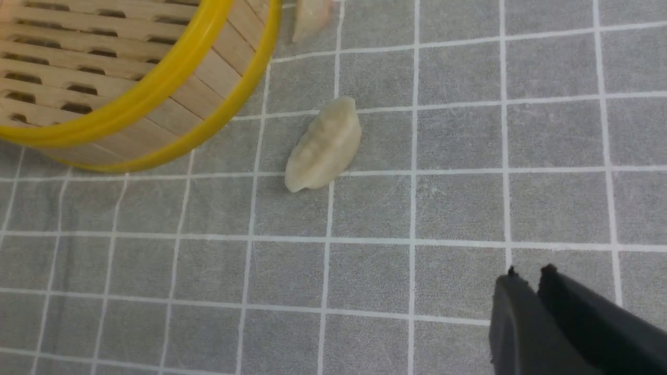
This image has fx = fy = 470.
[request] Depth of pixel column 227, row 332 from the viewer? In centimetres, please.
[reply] 27.9
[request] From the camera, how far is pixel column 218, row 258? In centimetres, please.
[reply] 29.3
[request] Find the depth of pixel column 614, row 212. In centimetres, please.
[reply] 23.6
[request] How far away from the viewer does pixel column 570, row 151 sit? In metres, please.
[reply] 0.249
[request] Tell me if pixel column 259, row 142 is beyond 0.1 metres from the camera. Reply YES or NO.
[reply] YES.
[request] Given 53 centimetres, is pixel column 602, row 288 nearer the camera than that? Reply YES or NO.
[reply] YES.
